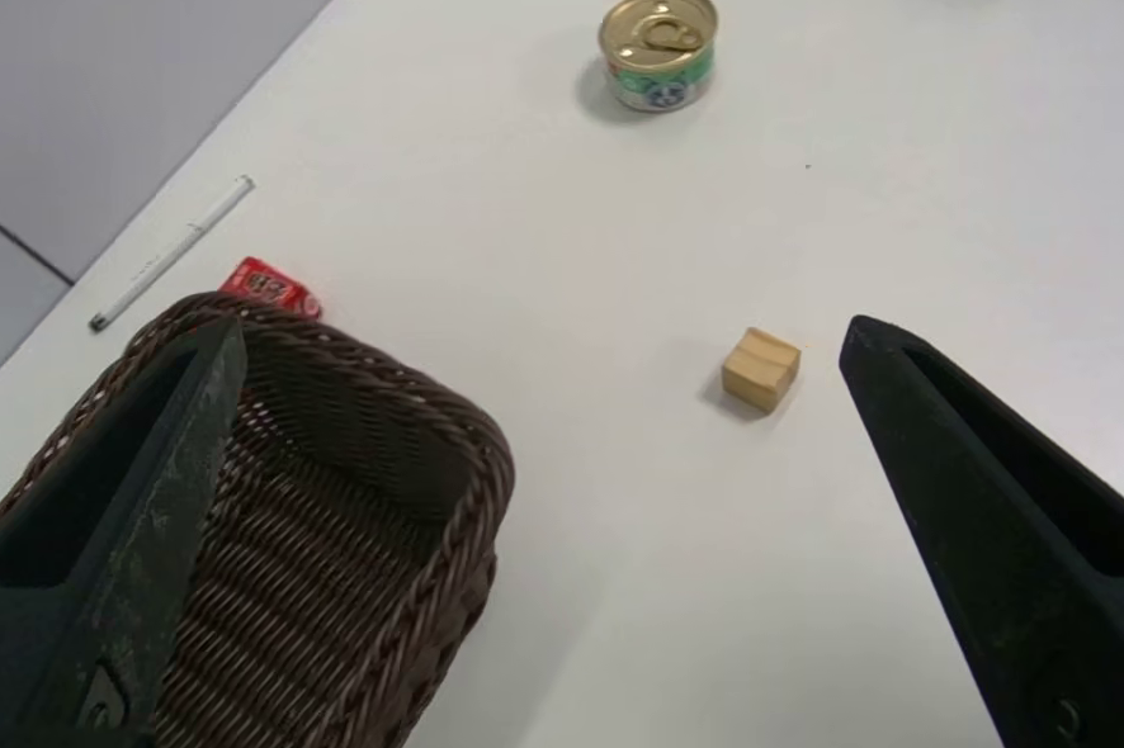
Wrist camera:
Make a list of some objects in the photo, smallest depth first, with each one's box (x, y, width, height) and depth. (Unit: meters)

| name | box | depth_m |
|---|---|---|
| wooden cube | [722, 328, 79, 84] | 0.360 |
| tin can | [219, 257, 103, 62] | 0.459 |

